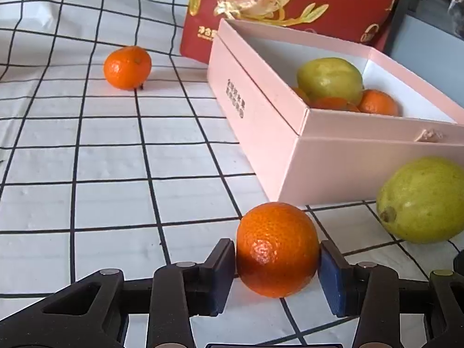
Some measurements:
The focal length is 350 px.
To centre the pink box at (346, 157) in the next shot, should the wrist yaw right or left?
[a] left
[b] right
b
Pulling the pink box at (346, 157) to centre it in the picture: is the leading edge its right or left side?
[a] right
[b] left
b
